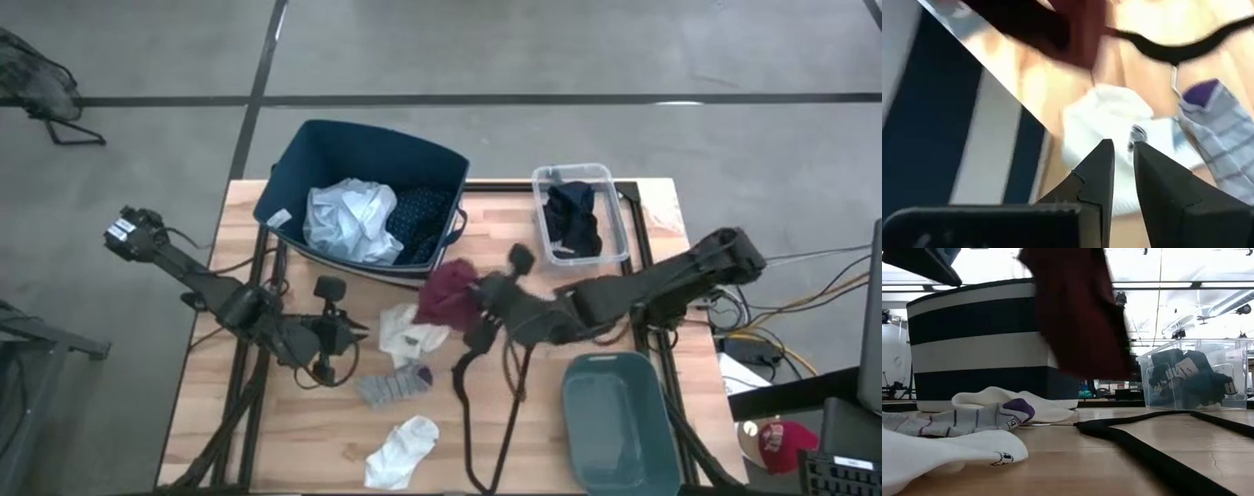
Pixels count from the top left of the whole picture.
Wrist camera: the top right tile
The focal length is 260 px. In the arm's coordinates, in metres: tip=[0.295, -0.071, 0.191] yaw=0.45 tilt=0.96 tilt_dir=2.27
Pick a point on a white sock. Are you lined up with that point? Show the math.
White sock: at (1101, 122)
Where the gripper would land if lowered vertically: (1170, 221)
Error right in the picture ≈ -0.061 m
Error up in the picture ≈ 0.104 m
Picture right, in the arm's axes = (cos(yaw), sin(yaw)) = (cos(0.45), sin(0.45)) = (0.900, 0.435)
Picture up, in the arm's axes = (-sin(yaw), cos(yaw)) = (-0.435, 0.900)
Move = error right · picture right + error up · picture up = -0.061 · (0.900, 0.435) + 0.104 · (-0.435, 0.900) = (-0.100, 0.067) m
New position = tip + move = (0.295, -0.071) + (-0.100, 0.067) = (0.195, -0.004) m
Length of the move = √((-0.100)² + 0.067²) = 0.120 m
Lined up (within 0.02 m)? 0.120 ≥ 0.02, so no
